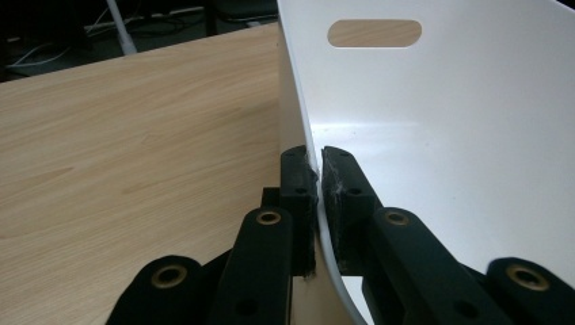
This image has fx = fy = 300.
- Need the closer of the surface at column 38, row 267 and the surface at column 213, row 157 to the camera.
- The surface at column 38, row 267.
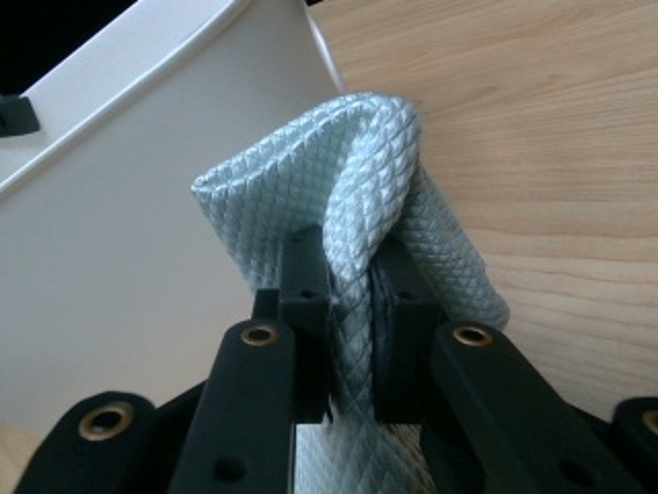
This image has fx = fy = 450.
- Need the closer of the surface at column 574, row 64 and the surface at column 399, row 472 to the camera.
- The surface at column 399, row 472.
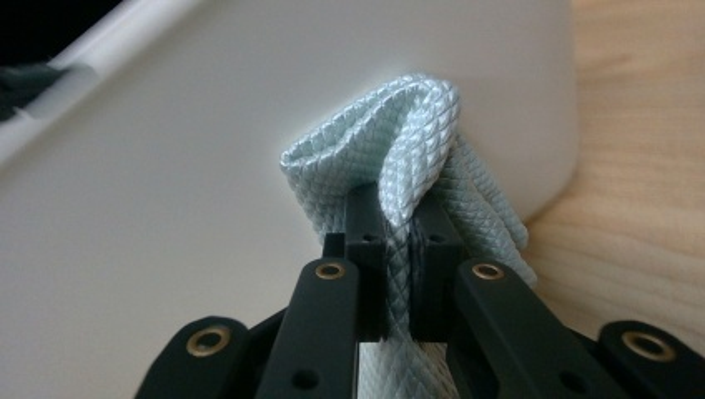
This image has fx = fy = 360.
- Need the closer of the surface at column 394, row 359 and the surface at column 83, row 117 to the camera.
- The surface at column 394, row 359.
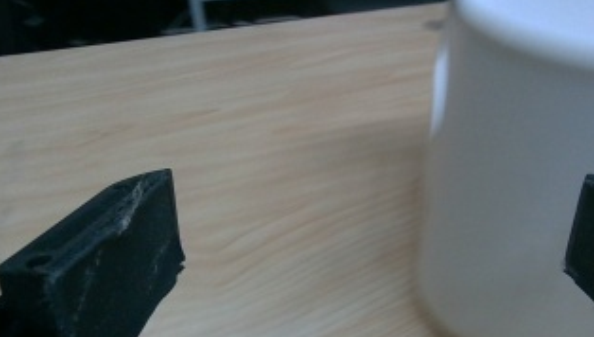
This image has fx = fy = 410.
- Need the closer of the surface at column 279, row 290 and the surface at column 133, row 194 to the camera.
- The surface at column 133, row 194.
